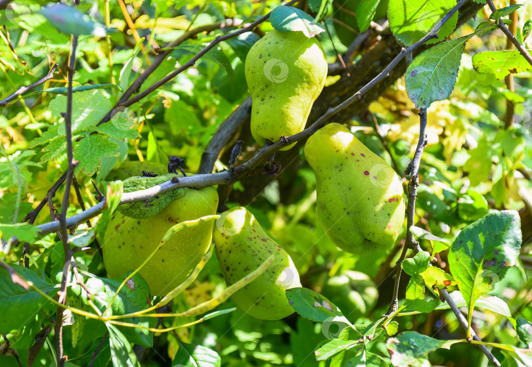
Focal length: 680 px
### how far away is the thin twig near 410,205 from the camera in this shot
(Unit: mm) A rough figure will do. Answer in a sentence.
The thin twig near 410,205 has a depth from the camera of 357 mm.

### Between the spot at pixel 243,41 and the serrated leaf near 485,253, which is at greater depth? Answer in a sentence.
In this photo, of the spot at pixel 243,41 and the serrated leaf near 485,253, the more distant one is the spot at pixel 243,41.

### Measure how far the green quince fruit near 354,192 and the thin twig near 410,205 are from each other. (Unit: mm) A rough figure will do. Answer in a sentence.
The actual distance between the green quince fruit near 354,192 and the thin twig near 410,205 is close to 31 mm.

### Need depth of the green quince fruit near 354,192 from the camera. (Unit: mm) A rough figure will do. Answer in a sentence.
In camera coordinates, the green quince fruit near 354,192 has a depth of 367 mm.

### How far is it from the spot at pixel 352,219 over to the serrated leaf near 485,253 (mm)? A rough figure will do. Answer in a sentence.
The actual distance between the spot at pixel 352,219 and the serrated leaf near 485,253 is close to 73 mm.

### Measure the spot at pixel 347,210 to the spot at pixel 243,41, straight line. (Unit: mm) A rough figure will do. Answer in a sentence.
The spot at pixel 347,210 and the spot at pixel 243,41 are 160 mm apart.

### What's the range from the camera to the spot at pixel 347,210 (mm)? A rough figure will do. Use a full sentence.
The distance from the camera to the spot at pixel 347,210 comes out to 367 mm.

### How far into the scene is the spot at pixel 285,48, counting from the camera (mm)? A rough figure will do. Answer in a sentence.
Measured from the camera, the spot at pixel 285,48 is 372 mm away.

